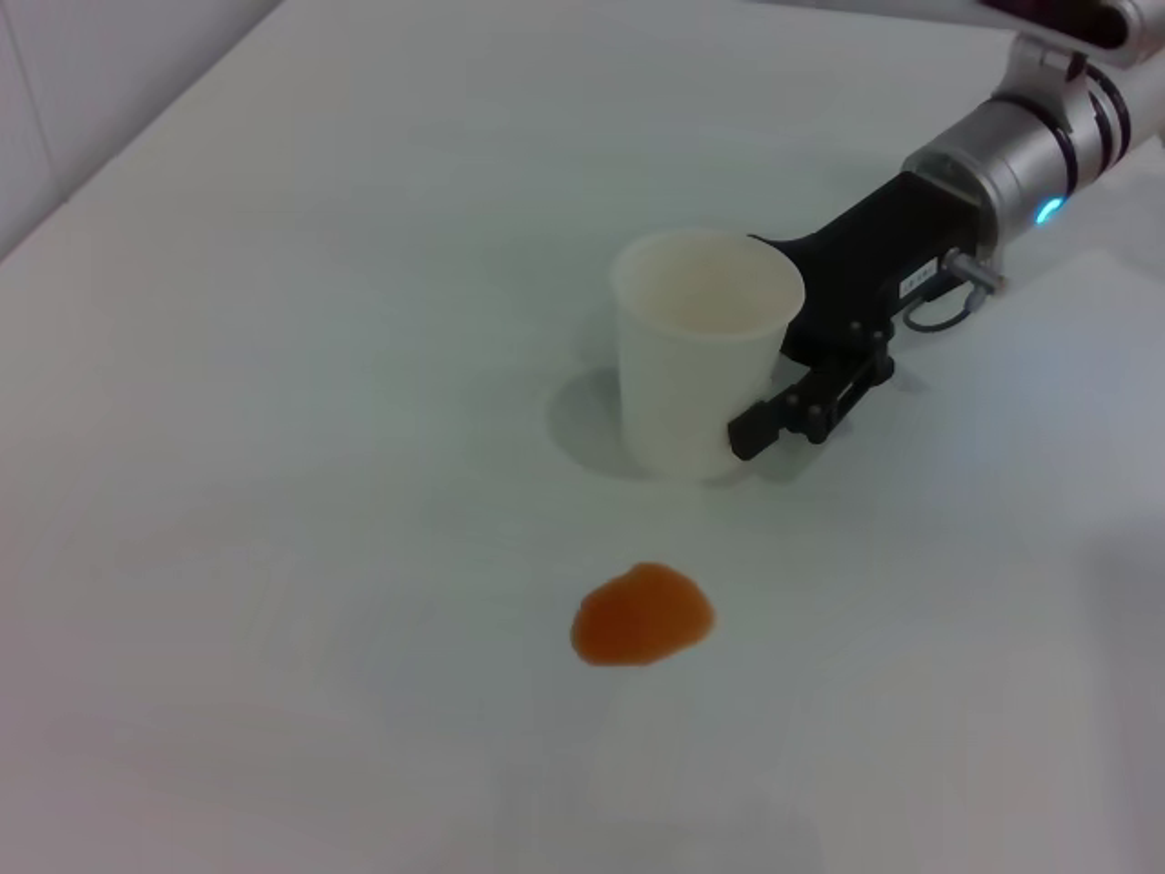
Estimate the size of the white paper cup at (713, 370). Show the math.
True size: about 9.9 cm
Endpoints: (704, 230), (721, 474)
Size in pixels = sqrt((721 - 704)^2 + (474 - 230)^2) = 245 px
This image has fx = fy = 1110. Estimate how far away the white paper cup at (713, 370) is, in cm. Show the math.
Distance from the camera = focal length * true size / size in pixels = 1110 * 9.9 / 245 = 44.9 cm
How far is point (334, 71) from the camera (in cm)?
72.4
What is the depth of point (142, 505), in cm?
42.8
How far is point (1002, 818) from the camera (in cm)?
34.7
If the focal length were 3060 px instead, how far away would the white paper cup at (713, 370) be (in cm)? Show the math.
Distance from the camera = focal length * true size / size in pixels = 3060 * 9.9 / 245 = 123.6 cm
